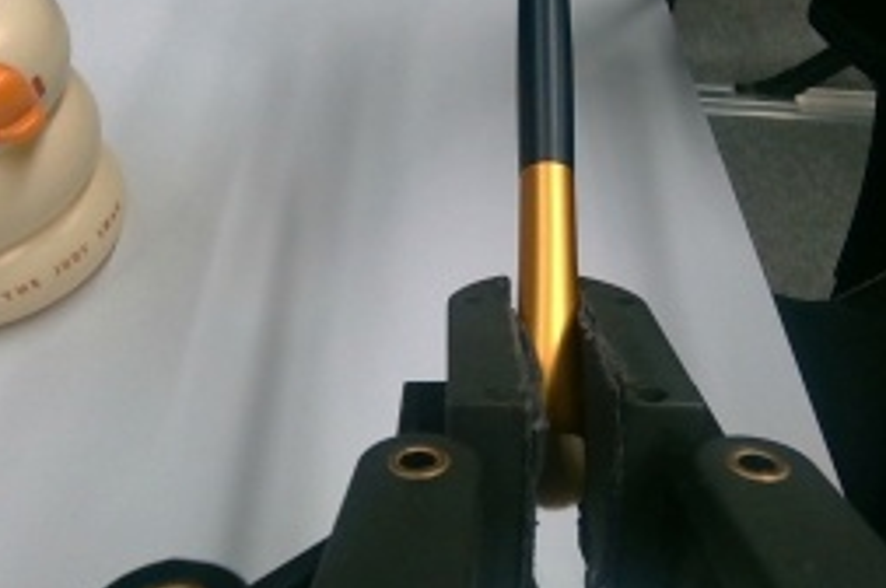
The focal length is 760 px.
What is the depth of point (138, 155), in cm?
32.5
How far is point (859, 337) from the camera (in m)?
0.384
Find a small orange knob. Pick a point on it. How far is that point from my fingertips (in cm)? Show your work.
Where the fingertips would meet: pixel (537, 344), depth ≈ 11.4 cm
Small orange knob: pixel (5, 96), depth ≈ 21.0 cm
Forward = object depth - fingertip depth = 21.0 - 11.4 = 9.6 cm
Right of the fingertips ≈ -14.0 cm
Down from the fingertips ≈ -6.3 cm
Total distance = √(forward² + right² + down²) = √(9.6² + (-14.0)² + (-6.3)²) = 18.1 cm
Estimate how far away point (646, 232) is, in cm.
32.2
